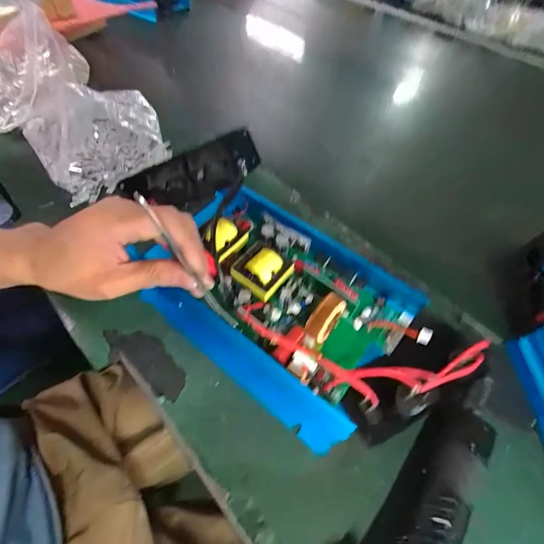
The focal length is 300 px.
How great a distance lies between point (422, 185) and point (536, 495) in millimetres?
1007

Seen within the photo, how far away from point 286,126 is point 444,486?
129.9cm

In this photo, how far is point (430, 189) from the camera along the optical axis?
104.0 centimetres

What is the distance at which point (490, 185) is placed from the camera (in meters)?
0.878

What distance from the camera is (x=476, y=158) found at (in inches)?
34.72

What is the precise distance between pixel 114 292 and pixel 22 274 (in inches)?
2.86

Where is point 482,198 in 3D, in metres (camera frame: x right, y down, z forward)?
(0.639, -0.224, 0.903)

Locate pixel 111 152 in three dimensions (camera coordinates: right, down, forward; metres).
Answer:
(-0.237, -0.176, 0.439)

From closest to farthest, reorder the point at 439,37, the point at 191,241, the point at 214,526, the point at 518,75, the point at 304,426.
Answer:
the point at 191,241
the point at 304,426
the point at 214,526
the point at 518,75
the point at 439,37

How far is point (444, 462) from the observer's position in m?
0.218

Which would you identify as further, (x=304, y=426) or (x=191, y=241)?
(x=304, y=426)

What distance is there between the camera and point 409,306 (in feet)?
0.931

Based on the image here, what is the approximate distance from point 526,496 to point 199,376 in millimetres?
274

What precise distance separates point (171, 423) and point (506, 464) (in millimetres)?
270

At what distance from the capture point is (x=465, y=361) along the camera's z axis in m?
0.210

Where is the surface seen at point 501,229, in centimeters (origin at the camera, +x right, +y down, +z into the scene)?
(69.5, -12.9, 90.0)

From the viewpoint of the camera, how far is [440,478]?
211 mm

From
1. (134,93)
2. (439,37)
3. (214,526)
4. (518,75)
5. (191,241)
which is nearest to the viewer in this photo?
(191,241)

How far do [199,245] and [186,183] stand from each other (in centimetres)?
9.6

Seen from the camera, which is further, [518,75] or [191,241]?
[518,75]

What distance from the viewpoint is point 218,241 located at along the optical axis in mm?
293

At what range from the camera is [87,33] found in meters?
0.612

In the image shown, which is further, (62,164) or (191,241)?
(62,164)
